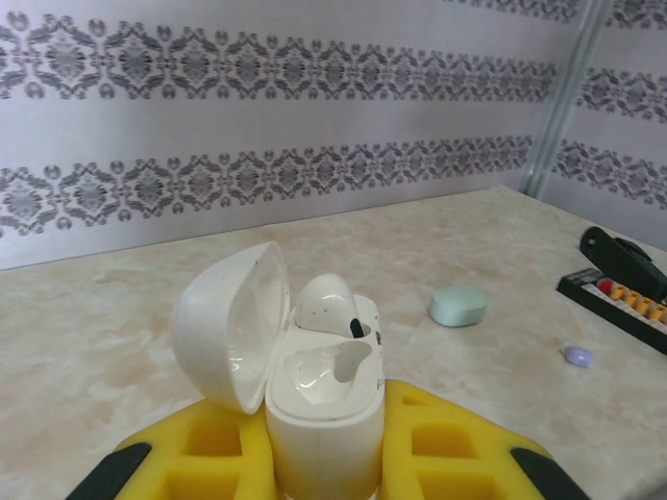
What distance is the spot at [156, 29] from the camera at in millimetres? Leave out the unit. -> 401
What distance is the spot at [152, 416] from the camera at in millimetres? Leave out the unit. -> 287
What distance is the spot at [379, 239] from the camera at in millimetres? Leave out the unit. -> 569
